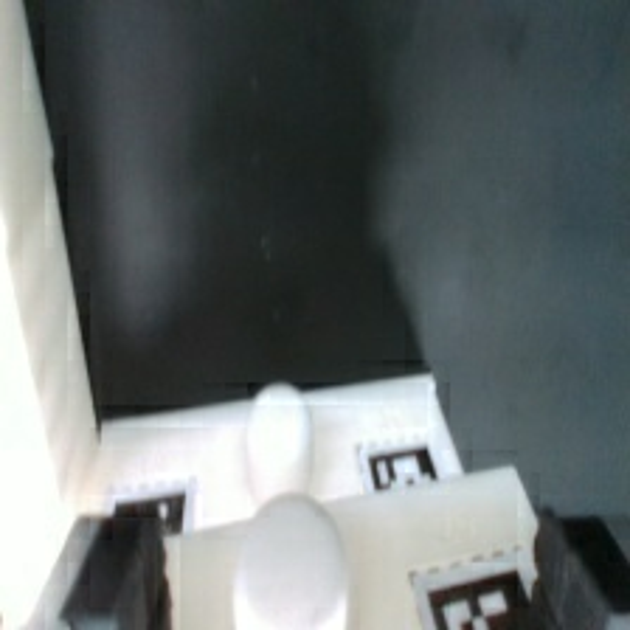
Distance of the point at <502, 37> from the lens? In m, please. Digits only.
0.129
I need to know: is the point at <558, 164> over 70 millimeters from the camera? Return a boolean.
True
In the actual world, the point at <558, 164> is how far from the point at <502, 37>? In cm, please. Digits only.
3.4
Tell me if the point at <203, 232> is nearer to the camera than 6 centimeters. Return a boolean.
False
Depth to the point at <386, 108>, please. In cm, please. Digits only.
13.0
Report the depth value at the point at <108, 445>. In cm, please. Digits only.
14.5
